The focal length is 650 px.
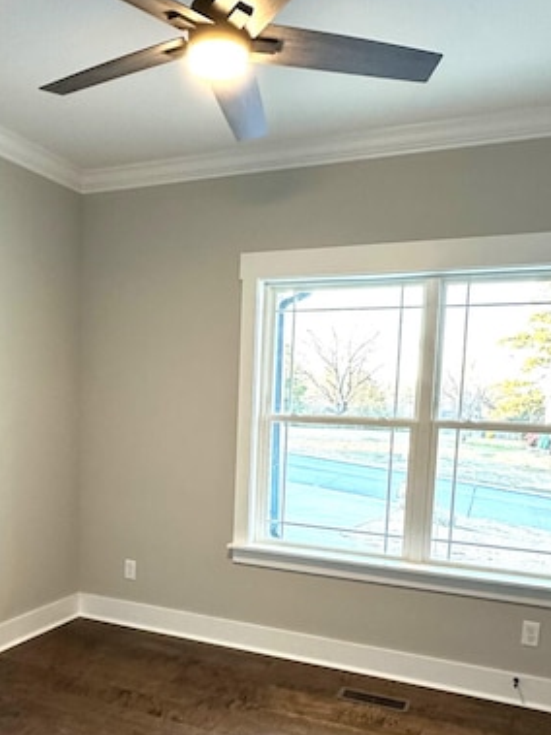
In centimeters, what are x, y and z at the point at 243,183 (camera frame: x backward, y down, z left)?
(-370, -94, 19)

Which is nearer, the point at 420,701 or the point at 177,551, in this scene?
the point at 420,701

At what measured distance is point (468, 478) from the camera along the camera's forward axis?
128 inches

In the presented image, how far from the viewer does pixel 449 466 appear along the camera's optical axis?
3281 mm

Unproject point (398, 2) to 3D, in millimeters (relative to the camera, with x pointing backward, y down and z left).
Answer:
(-2361, -1140, -382)

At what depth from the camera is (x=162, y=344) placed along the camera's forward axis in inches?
150

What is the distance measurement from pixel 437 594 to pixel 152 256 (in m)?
2.42

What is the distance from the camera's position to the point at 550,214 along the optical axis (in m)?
3.15

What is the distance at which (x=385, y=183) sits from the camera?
3.44 metres

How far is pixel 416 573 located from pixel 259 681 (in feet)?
3.16

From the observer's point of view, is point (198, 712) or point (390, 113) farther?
point (390, 113)

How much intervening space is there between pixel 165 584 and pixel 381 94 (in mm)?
2754

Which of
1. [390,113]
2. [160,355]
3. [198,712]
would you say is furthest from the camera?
[160,355]

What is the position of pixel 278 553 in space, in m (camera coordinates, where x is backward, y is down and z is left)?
(-3.46, 1.04, -0.01)

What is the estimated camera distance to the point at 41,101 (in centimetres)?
308

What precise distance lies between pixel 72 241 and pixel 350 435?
202 cm

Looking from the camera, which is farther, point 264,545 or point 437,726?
point 264,545

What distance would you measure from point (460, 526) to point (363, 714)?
1.04 metres

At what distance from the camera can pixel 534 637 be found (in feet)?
9.82

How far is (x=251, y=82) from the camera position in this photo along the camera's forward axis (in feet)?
6.89

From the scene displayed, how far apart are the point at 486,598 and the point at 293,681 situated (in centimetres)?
103

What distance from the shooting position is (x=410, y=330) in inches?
134

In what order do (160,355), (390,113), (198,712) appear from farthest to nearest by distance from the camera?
(160,355), (390,113), (198,712)
